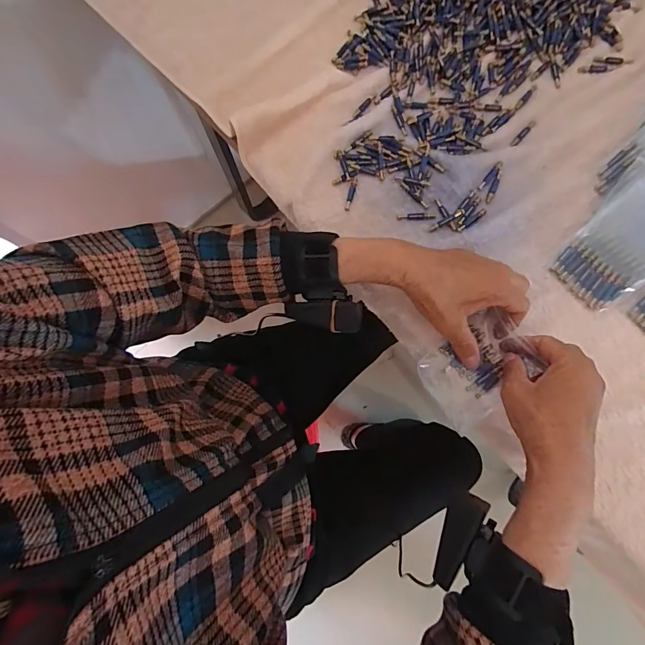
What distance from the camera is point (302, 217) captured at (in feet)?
1.394

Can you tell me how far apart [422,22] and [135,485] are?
0.564m

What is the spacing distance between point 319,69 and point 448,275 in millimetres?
310

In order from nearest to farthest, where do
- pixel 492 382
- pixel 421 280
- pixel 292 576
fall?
pixel 421 280 < pixel 492 382 < pixel 292 576

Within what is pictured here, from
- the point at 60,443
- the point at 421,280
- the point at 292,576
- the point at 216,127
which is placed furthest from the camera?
the point at 216,127

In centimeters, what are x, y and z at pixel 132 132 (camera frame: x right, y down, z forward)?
(-48.5, -48.5, 98.1)

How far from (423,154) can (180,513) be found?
40.8 centimetres

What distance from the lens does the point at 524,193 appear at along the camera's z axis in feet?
1.340

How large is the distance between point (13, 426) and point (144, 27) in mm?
522

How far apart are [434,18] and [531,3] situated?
11.3cm

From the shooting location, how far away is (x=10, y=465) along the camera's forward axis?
0.182 m

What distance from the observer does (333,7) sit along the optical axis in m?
0.478

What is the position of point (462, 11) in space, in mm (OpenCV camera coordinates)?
(168, -375, 463)

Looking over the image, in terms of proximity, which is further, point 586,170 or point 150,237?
point 586,170

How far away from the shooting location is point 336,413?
1100 mm

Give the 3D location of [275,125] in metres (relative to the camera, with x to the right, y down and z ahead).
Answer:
(-0.054, -0.226, 0.441)

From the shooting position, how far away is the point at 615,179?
1.296ft

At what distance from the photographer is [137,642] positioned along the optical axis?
0.186 m

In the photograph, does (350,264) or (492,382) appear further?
(492,382)

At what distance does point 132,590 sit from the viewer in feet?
0.629

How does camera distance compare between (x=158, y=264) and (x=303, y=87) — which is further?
(x=303, y=87)

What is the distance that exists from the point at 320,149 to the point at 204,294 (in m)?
0.215

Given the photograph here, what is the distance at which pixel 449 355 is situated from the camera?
376mm
